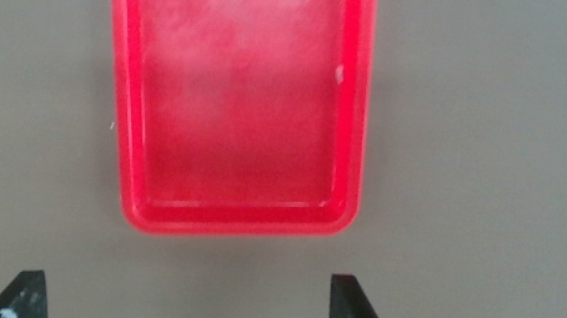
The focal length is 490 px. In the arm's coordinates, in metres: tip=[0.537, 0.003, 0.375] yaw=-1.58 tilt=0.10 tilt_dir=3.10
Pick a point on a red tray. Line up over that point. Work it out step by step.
Red tray: pixel (242, 19)
Going straight down, the gripper lands at: (213, 90)
Offset right in the picture ≈ 0.032 m
Offset up in the picture ≈ 0.077 m
Picture right, in the arm's axes = (cos(yaw), sin(yaw)) = (cos(-1.58), sin(-1.58)) = (-0.009, -1.000)
Picture up, in the arm's axes = (-sin(yaw), cos(yaw)) = (1.000, -0.009)
Move = offset right × picture right + offset up × picture up = 0.032 × (-0.009, -1.000) + 0.077 × (1.000, -0.009) = (0.077, -0.033) m
Goal = tip + move = (0.537, 0.003) + (0.077, -0.033) = (0.614, -0.030) m
Distance to move = √(0.077² + (-0.033)²) = 0.084 m
Lined up before the move (within 0.02 m)? 0.084 ≥ 0.02, so no
